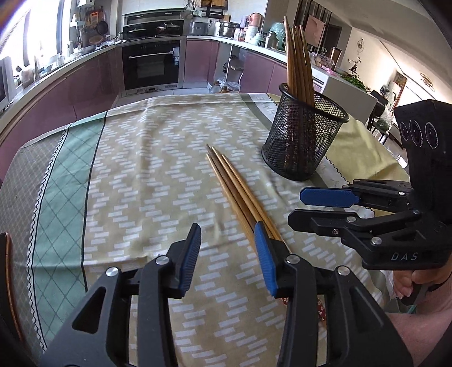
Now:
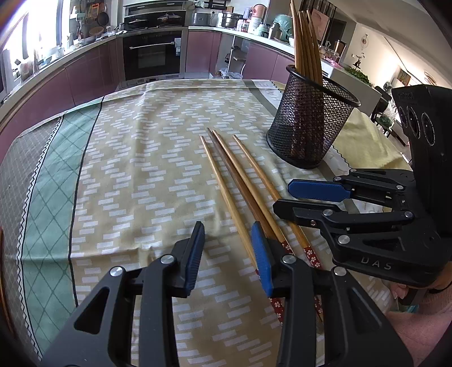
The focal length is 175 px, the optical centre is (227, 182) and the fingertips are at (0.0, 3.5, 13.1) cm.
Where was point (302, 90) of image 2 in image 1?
[294, 107]
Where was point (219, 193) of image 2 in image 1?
[219, 206]
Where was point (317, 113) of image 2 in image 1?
[308, 128]
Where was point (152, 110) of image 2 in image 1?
[154, 127]
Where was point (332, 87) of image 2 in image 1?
[324, 104]
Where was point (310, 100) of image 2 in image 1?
[302, 116]
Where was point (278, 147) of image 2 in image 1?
[272, 162]
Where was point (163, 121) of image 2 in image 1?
[165, 138]
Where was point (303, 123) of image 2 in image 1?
[295, 138]
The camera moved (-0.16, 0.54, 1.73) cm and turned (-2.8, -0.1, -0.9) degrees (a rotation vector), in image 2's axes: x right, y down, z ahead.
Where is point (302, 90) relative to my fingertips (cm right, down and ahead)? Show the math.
In image 1: (294, 107)
Lens distortion: too large to triangulate
Depth by eye ≈ 13.5 cm
Right of the camera ≈ 7.0 cm
Down from the camera ≈ -8.6 cm
From the fingertips = (right, down, depth) − fingertips = (7.0, -8.6, 13.5) − (0.0, 3.5, 13.1) = (7.0, -12.1, 0.4) cm
Would closing now pinch that exact spot? no
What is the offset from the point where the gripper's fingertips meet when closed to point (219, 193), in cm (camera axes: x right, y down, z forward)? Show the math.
In image 1: (219, 206)
Lens distortion: small
With the camera's turn undone = (219, 206) rotated by (2.8, 0.1, 0.9) degrees = (219, 197)
Parallax in y = 197 − 193 = 4 px, too small to triangulate
Depth by eye ≈ 15.2 cm
Right of the camera = (x − centre x) × depth ÷ focal length = (219 − 227) × 15.2 ÷ 175 = -0.7 cm
Down from the camera = (y − centre y) × depth ÷ focal length = (193 − 182) × 15.2 ÷ 175 = 1.0 cm
From the fingertips = (right, down, depth) − fingertips = (-0.7, 1.0, 15.2) − (0.0, 3.5, 13.1) = (-0.7, -2.5, 2.1) cm
Would closing now pinch that exact spot? no
